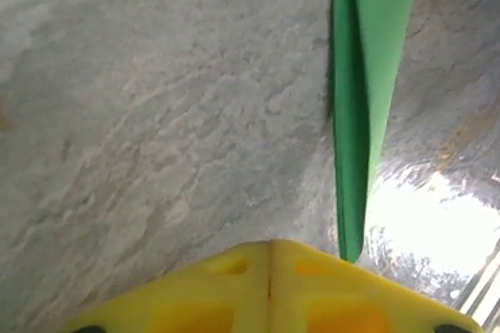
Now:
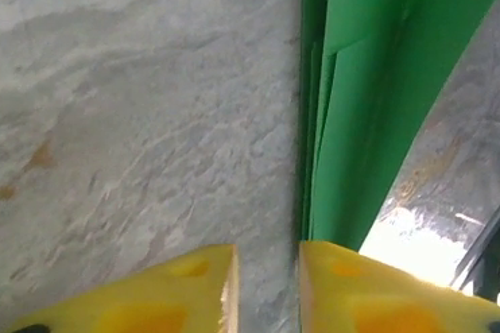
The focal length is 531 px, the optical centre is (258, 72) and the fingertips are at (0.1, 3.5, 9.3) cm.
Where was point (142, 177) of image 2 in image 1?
[131, 141]
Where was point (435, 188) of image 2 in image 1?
[479, 149]
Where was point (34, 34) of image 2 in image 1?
out of view
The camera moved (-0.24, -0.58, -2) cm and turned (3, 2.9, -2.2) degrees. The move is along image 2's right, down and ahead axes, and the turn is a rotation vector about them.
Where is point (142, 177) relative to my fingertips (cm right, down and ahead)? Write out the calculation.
Match in image 1: (131, 141)
Lens distortion: small
Corrected for the turn = (131, 141) rotated by (-3, -2.9, 2.2) degrees = (98, 165)
Shift in x = 98 - 142 = -44 px
Pixels from centre = 98 - 258 = -160 px
Depth = (focal length × move right - pixels from centre × move ahead) / shift = (531 × (-0.24) - (-160) × (-2)) / (-44) = (-127.44 - 320) / (-44) = -447.44 / (-44) = 10.2 cm
Right of the camera = (x - centre x) × depth / focal length = (142 - 258) × 10.2 / 531 = -2.2 cm
Down from the camera = (y - centre y) × depth / focal length = (177 - 72) × 10.2 / 531 = 2.0 cm
From the fingertips = (right, down, depth) - fingertips = (-2.2, 2.0, 10.2) - (0.1, 3.5, 9.3) = (-2.3, -1.5, 0.9) cm
Would closing now pinch that exact spot? maybe
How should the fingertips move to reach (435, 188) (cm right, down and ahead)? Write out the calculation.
Match in image 1: (479, 149)
Lens distortion: small
Corrected for the turn = (479, 149) rotated by (-3, -2.9, 2.2) degrees = (446, 184)
Shift in x = 446 - 435 = 11 px
Pixels from centre = 446 - 258 = 188 px
Depth = (focal length × move right - pixels from centre × move ahead) / shift = (531 × (-0.24) - 188 × (-2)) / 11 = (-127.44 - (-376)) / 11 = 248.56 / 11 = 22.6 cm
Right of the camera = (x - centre x) × depth / focal length = (435 - 258) × 22.6 / 531 = 7.5 cm
Down from the camera = (y - centre y) × depth / focal length = (188 - 72) × 22.6 / 531 = 4.9 cm
From the fingertips = (right, down, depth) - fingertips = (7.5, 4.9, 22.6) - (0.1, 3.5, 9.3) = (7.4, 1.4, 13.3) cm
Would closing now pinch that exact spot? no
